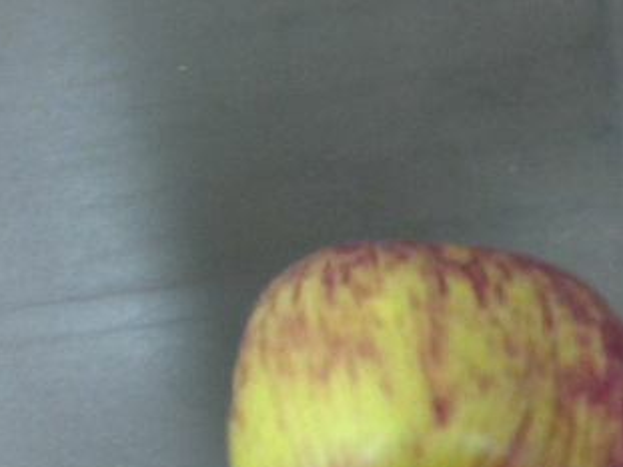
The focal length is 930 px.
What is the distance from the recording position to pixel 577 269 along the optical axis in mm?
228

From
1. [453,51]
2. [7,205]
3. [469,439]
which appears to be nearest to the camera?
[469,439]

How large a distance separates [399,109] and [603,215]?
56 millimetres

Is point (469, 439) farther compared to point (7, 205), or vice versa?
point (7, 205)

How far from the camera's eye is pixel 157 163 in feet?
0.76

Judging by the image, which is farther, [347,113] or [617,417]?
[347,113]

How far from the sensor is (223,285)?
239mm

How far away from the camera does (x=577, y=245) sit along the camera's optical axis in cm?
22.6

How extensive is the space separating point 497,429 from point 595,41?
0.470 feet

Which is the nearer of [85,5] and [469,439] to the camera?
[469,439]

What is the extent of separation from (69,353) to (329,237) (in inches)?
2.99

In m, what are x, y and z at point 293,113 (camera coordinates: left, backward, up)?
(0.004, -0.224, 0.029)

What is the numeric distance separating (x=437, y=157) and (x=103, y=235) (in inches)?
3.42

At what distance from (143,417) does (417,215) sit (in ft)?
0.30

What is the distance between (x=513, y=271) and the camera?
11.0 centimetres

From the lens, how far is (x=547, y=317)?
0.339ft

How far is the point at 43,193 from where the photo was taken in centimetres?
23.8

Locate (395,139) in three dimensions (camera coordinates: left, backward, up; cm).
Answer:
(-2.0, -22.3, 2.3)

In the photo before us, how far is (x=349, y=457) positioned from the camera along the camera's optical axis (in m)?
0.10

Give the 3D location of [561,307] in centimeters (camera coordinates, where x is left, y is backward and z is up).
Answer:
(-2.9, -10.6, -0.8)

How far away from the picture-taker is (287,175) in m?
0.23

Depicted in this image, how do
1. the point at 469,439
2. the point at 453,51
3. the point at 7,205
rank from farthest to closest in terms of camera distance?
the point at 7,205 → the point at 453,51 → the point at 469,439

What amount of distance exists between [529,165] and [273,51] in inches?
2.67
